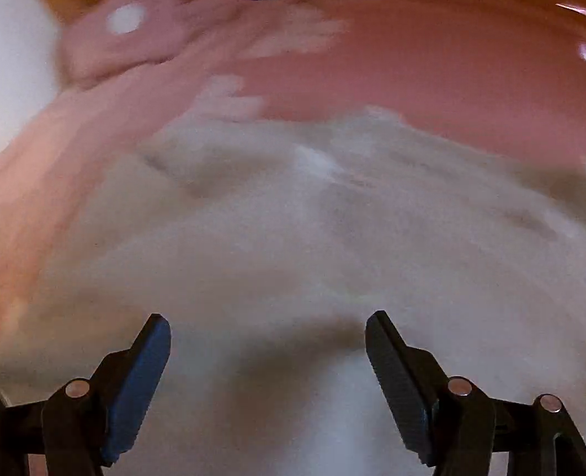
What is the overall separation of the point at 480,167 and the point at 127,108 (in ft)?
1.08

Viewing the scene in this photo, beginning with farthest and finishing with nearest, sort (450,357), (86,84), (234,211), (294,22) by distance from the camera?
(86,84), (294,22), (234,211), (450,357)

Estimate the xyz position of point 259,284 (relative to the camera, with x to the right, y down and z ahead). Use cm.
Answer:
(-1.7, 2.4, 17.3)

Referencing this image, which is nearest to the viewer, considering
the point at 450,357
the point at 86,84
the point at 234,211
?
the point at 450,357

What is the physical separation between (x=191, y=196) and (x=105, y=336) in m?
0.11

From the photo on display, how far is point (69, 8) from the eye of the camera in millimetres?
396

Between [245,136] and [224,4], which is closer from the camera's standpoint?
[245,136]

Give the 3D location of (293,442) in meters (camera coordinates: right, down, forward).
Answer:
(0.002, 0.089, 0.130)

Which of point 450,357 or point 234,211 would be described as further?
point 234,211

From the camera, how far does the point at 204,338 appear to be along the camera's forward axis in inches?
6.54

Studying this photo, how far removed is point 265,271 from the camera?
176 mm

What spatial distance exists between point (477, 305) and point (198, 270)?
14.7cm

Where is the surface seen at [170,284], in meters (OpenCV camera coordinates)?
(-0.070, 0.027, 0.188)

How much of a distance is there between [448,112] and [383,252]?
113mm

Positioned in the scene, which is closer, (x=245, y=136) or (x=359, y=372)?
(x=359, y=372)

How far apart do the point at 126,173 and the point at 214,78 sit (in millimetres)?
122

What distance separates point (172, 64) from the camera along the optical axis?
1.078 ft

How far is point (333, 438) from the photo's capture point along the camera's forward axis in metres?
0.13

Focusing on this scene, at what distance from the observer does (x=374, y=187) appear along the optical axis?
181 millimetres

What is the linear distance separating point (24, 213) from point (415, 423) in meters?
0.39

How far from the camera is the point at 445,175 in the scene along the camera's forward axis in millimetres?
175

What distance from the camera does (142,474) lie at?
136 mm

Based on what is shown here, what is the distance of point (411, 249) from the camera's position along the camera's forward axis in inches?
6.28
